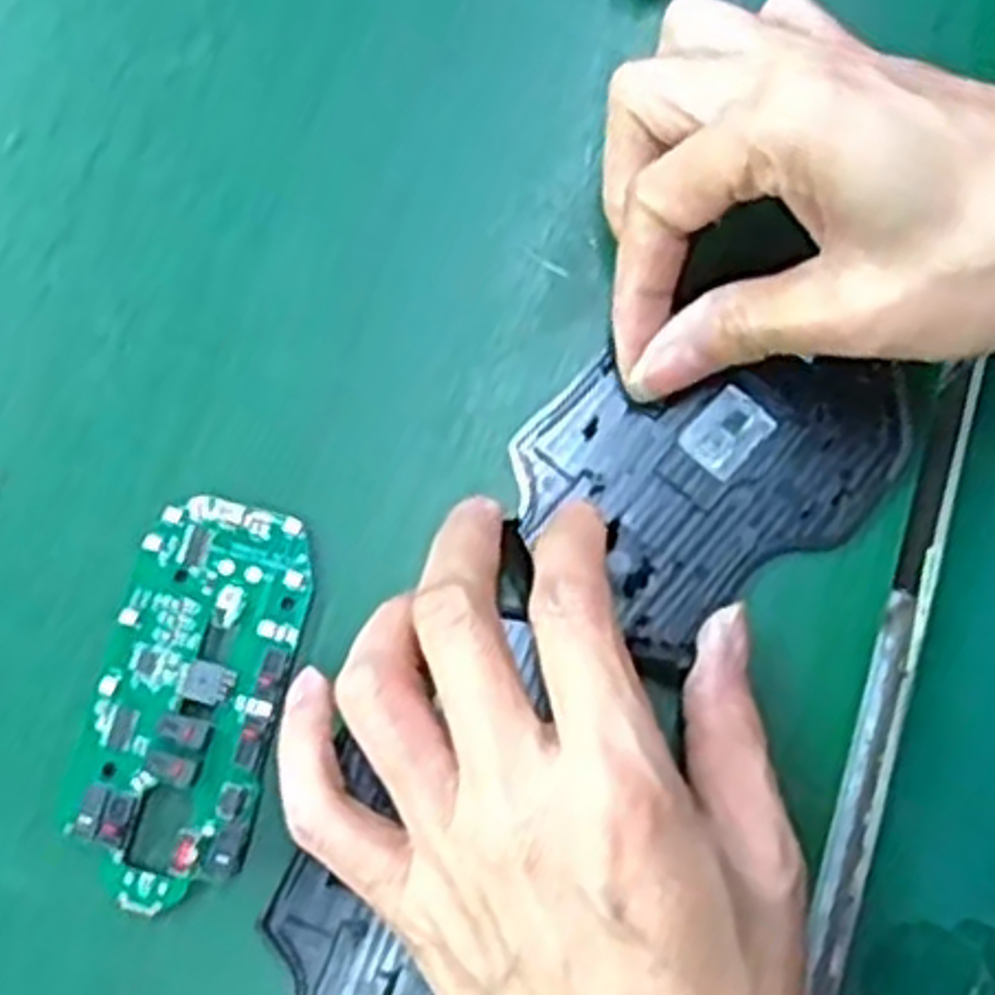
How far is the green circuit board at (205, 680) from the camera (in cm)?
31.5
